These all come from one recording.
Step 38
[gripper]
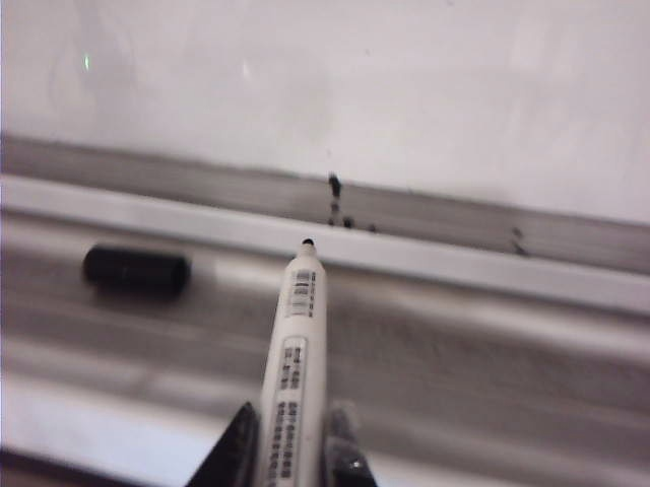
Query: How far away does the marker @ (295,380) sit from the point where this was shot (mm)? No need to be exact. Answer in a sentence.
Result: It's roughly 106 mm from the lens.
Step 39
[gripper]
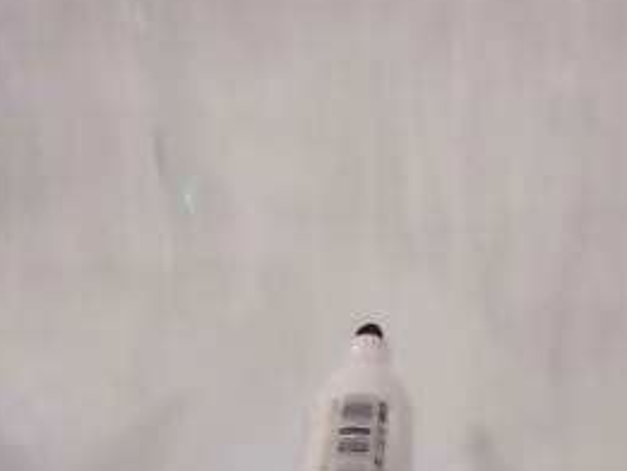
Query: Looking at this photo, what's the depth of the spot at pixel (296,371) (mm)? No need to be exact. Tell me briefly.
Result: Somewhere near 306 mm.
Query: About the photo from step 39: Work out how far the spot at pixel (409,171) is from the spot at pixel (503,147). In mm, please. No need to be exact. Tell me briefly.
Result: approx 25 mm
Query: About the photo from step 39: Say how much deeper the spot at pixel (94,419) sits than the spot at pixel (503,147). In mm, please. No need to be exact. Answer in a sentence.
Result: The spot at pixel (94,419) sits 53 mm further back.
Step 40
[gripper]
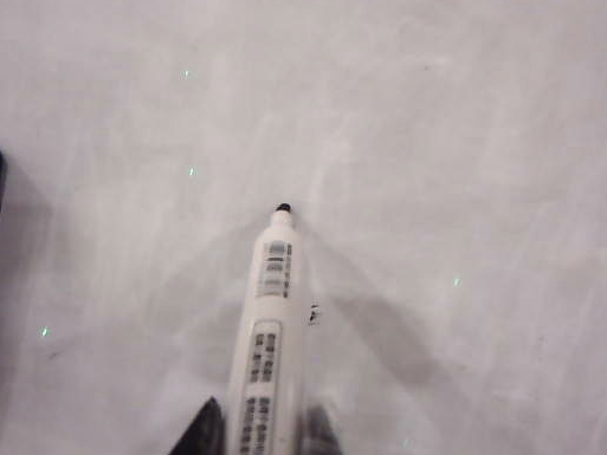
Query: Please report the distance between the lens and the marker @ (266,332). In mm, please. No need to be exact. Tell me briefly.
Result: About 112 mm from the camera.
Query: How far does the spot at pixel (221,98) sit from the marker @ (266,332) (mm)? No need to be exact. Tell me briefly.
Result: About 86 mm apart.
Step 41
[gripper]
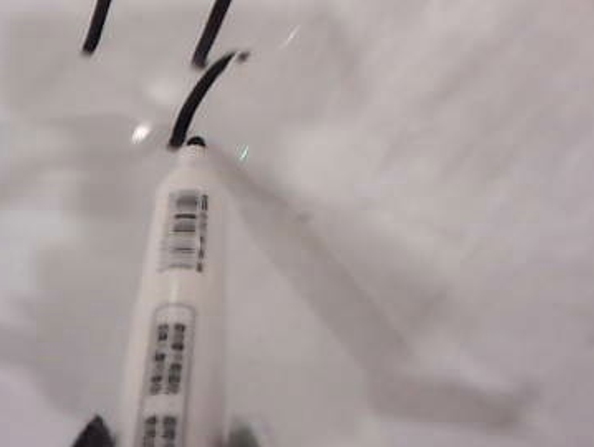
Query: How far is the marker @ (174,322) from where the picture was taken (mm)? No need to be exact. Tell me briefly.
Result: About 112 mm from the camera.
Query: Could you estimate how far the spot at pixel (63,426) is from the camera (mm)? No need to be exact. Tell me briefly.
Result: 251 mm or so.
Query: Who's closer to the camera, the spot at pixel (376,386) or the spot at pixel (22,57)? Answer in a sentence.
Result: Pretty sure it's the spot at pixel (22,57).
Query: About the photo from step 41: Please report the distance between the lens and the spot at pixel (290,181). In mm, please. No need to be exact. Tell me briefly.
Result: Estimated at 180 mm.
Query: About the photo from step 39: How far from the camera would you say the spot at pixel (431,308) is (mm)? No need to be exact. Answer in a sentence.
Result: The spot at pixel (431,308) sits about 290 mm away.
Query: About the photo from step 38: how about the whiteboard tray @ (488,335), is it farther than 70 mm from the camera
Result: Yes
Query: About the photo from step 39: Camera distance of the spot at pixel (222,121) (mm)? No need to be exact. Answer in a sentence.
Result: The depth is 297 mm.
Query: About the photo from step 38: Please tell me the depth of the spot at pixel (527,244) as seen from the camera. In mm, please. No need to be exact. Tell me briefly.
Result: Roughly 155 mm from the viewpoint.
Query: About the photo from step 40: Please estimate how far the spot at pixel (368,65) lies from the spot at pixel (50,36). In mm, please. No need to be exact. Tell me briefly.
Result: Close to 103 mm.
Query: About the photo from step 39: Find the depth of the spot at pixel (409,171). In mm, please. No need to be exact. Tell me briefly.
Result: 284 mm or so.
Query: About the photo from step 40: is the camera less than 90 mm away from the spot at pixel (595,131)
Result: No
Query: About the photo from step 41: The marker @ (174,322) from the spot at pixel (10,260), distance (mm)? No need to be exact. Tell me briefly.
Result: ~115 mm
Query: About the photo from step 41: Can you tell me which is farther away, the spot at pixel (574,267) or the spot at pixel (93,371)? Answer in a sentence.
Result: The farther one is the spot at pixel (93,371).
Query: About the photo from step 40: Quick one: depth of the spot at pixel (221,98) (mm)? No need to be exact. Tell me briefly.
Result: Roughly 168 mm from the viewpoint.
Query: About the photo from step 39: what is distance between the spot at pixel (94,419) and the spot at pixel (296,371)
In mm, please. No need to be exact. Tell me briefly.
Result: approx 66 mm
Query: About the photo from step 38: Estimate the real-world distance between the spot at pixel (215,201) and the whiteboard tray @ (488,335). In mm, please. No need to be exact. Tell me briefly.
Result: Roughly 107 mm.
